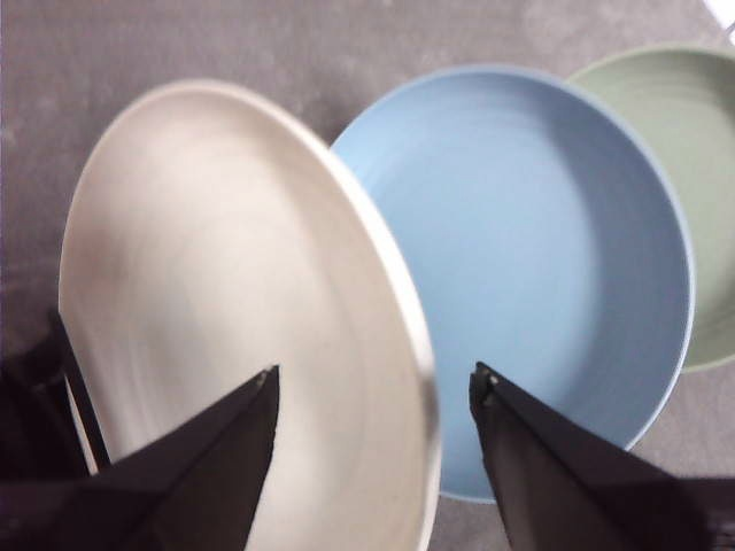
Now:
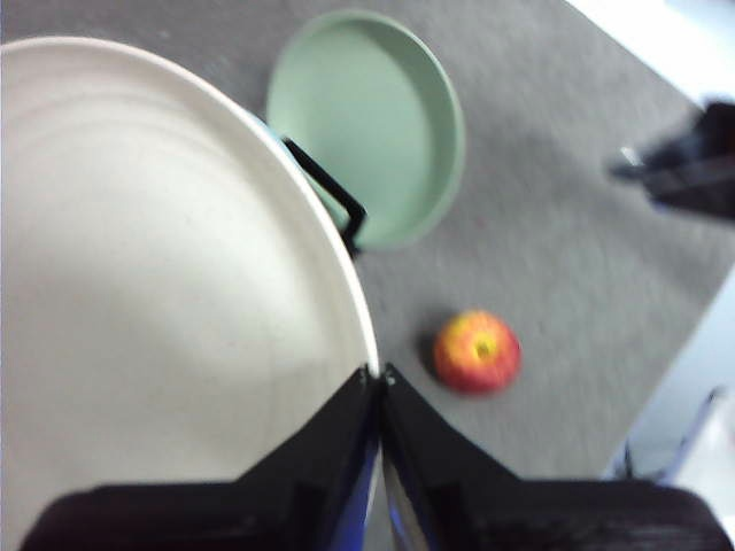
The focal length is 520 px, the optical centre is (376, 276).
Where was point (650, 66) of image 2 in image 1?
out of view
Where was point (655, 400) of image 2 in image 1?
out of view
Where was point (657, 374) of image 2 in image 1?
out of view
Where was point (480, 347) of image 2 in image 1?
out of view
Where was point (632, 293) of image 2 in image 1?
out of view
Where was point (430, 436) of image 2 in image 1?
on the gripper
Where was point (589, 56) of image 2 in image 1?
out of view
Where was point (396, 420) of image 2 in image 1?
on the gripper
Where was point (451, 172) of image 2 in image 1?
out of view
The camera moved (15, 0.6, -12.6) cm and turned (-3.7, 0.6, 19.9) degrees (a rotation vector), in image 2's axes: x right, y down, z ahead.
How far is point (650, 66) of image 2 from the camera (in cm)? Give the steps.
In image 1: out of view, so can't triangulate
Estimated depth ≈ 78.4 cm
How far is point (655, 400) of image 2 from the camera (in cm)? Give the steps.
In image 1: out of view, so can't triangulate
Estimated depth ≈ 52.1 cm
